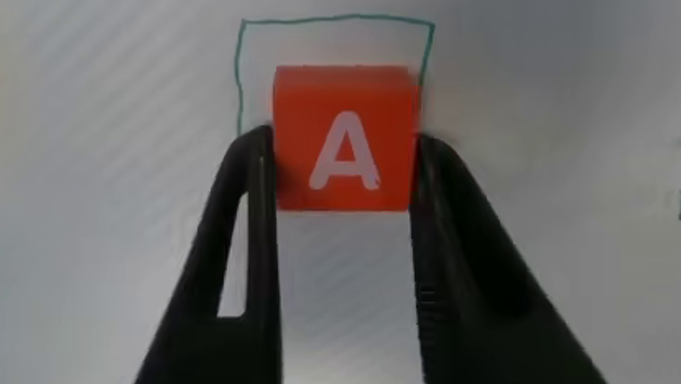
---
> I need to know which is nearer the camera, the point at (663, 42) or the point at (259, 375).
the point at (259, 375)
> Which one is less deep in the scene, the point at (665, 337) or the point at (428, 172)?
the point at (428, 172)
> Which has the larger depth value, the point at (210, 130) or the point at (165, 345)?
the point at (210, 130)
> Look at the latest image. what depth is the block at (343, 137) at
~11.0 centimetres
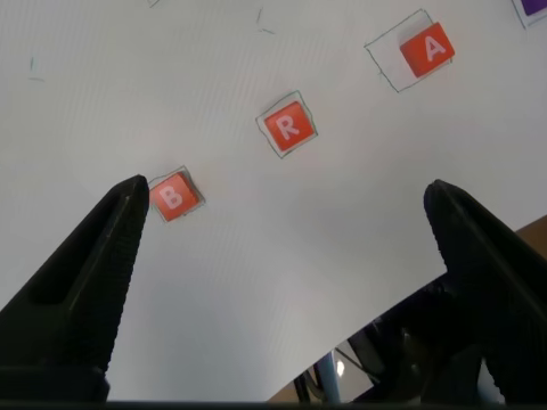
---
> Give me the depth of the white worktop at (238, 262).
~31.5 centimetres
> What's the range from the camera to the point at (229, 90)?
~29.5 centimetres
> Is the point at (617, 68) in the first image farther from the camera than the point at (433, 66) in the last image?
no
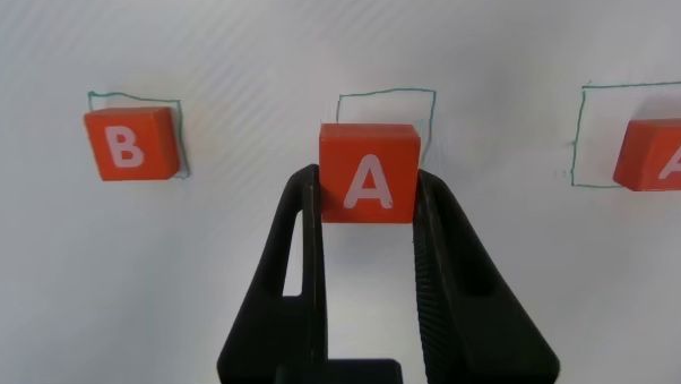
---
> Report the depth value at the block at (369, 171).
~11.3 centimetres
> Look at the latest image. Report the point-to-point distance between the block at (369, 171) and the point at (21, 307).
~21.6 centimetres
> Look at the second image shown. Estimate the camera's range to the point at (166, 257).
~30.9 centimetres
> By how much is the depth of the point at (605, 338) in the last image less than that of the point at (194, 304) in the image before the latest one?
10.0 centimetres
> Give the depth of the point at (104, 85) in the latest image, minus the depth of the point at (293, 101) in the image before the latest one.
-14.7 centimetres
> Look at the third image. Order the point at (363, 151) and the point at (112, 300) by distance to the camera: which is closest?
the point at (363, 151)
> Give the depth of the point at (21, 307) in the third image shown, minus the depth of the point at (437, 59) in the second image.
-9.5 centimetres
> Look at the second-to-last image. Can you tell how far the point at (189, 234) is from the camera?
~30.8 centimetres
